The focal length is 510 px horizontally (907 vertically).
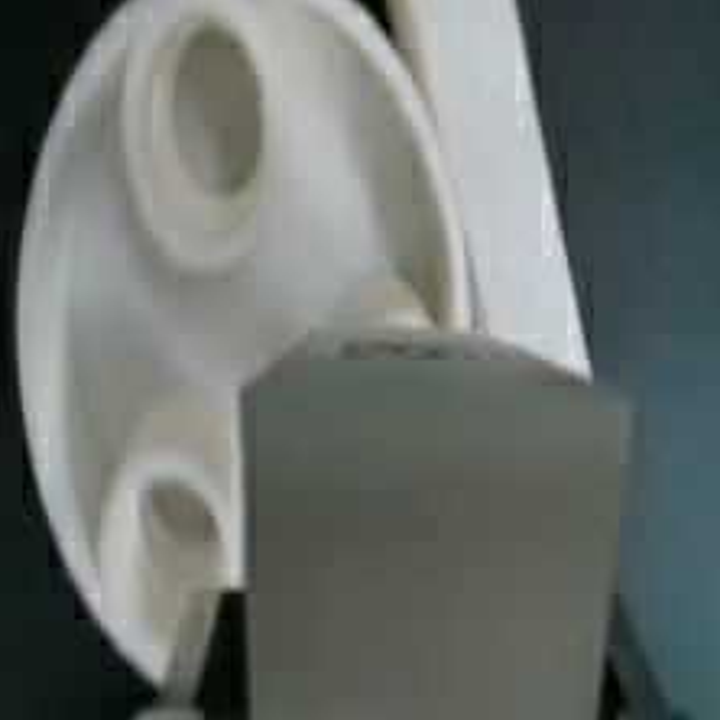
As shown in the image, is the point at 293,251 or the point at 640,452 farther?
the point at 640,452

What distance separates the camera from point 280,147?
0.129 meters

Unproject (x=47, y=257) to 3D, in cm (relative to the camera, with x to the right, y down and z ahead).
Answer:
(-7.4, -1.4, 12.2)

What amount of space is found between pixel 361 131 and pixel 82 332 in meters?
0.077

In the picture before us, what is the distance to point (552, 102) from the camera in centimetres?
14.6

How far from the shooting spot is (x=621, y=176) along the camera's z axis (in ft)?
0.501

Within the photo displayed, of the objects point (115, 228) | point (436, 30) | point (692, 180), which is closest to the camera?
point (436, 30)

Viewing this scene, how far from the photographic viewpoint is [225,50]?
0.129 meters

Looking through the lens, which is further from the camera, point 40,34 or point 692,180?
point 692,180

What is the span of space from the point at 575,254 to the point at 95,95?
0.434 feet

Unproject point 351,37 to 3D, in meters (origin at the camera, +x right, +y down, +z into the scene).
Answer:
(-0.002, -0.041, 0.115)

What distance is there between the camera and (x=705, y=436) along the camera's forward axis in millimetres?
173

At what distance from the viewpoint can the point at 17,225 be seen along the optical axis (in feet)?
0.439

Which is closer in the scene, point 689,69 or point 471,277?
point 471,277

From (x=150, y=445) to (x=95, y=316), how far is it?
24 millimetres

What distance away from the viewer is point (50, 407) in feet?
0.408

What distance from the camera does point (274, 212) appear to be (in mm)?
133

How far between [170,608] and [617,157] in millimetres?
146

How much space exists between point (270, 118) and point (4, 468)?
0.094 m

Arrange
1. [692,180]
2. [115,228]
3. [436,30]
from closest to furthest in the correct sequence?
1. [436,30]
2. [115,228]
3. [692,180]

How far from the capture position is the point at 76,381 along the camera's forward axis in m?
0.133

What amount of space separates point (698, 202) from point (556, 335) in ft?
0.228

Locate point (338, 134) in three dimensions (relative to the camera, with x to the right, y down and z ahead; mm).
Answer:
(-5, -32, 130)
